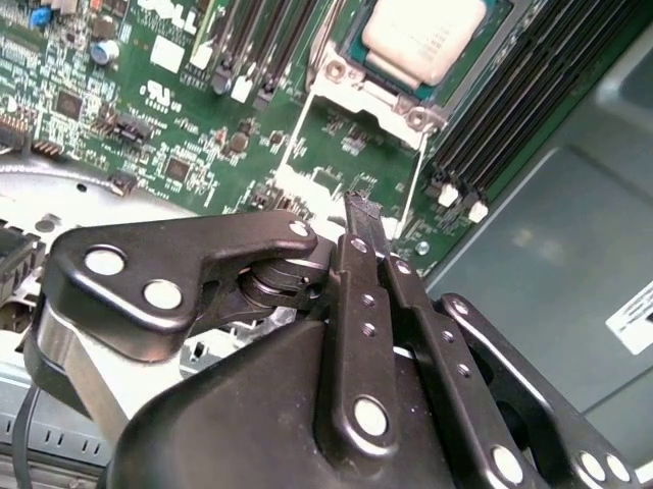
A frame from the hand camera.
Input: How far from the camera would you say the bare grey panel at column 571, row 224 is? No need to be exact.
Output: about 18 cm
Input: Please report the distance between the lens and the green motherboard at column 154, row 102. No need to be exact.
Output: about 20 cm
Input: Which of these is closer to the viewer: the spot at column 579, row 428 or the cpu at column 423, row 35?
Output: the spot at column 579, row 428
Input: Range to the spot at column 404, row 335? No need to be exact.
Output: about 10 cm
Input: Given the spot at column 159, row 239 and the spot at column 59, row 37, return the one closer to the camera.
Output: the spot at column 159, row 239
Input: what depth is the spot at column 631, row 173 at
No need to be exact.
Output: about 16 cm
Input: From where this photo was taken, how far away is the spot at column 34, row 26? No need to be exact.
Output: about 18 cm
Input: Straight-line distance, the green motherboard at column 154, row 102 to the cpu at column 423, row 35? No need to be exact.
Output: about 13 cm
